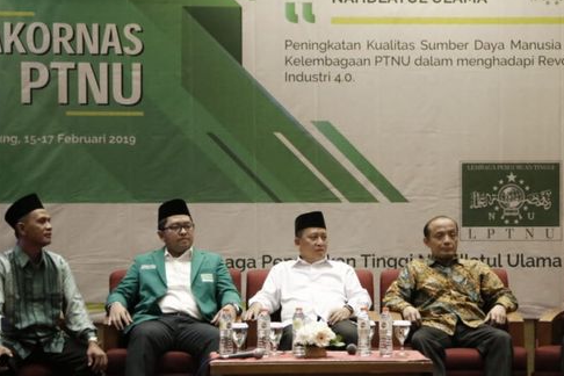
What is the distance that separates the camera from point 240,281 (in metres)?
5.24

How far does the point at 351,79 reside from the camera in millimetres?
5714

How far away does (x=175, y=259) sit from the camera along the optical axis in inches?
197

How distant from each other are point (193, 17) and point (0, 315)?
7.06 feet

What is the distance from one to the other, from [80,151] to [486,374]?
8.65ft

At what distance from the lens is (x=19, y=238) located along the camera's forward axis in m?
4.65

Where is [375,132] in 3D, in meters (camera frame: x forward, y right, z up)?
(5.73, 0.55, 0.33)

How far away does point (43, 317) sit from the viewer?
4535 mm

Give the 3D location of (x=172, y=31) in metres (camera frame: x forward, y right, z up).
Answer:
(5.69, -0.64, 0.91)

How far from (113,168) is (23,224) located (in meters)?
1.11

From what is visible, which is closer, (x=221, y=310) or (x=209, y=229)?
(x=221, y=310)

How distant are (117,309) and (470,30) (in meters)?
2.65

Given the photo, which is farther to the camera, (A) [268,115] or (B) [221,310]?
(A) [268,115]

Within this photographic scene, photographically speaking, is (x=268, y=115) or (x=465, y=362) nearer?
(x=465, y=362)

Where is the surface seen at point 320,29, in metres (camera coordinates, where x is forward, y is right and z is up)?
(5.71, 0.23, 0.93)

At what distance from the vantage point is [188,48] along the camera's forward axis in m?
5.69

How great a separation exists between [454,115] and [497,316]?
1.50 m

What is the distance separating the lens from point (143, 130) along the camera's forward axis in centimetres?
566

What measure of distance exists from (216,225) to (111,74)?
1067 millimetres

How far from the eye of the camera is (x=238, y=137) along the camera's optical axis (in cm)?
569

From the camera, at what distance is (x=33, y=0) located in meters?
5.65
